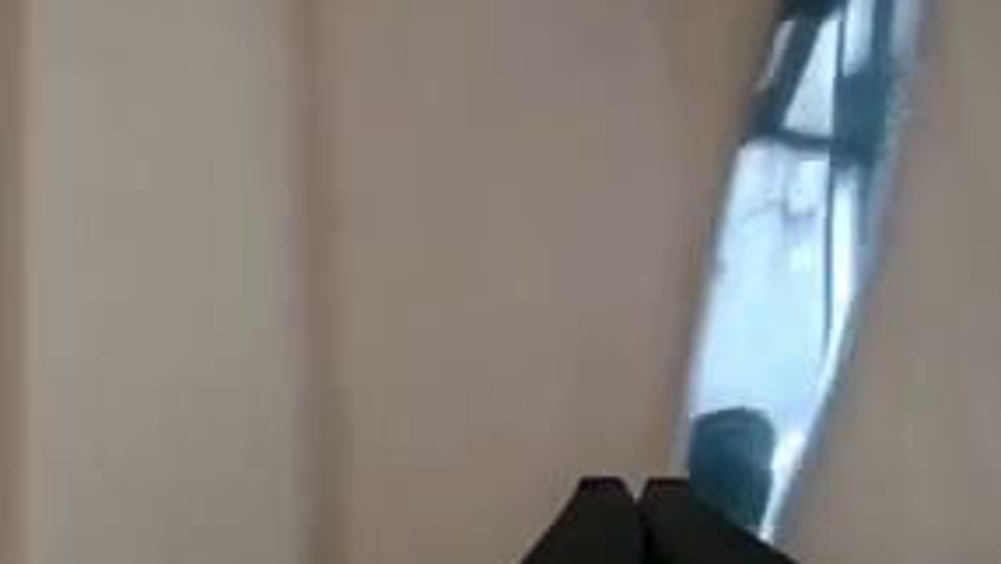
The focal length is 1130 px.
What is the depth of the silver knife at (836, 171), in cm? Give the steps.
Physical span ≈ 2.0 cm
Endpoints: (739, 150), (889, 184)
Apparent span = √((889 − 739)² + (184 − 150)²) = 154 px
Depth = focal length × physical span / apparent span = 1130 × 2.0 / 154 = 14.7 cm
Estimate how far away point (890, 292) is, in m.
0.143
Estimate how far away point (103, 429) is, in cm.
15.4
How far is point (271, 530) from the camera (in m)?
0.149
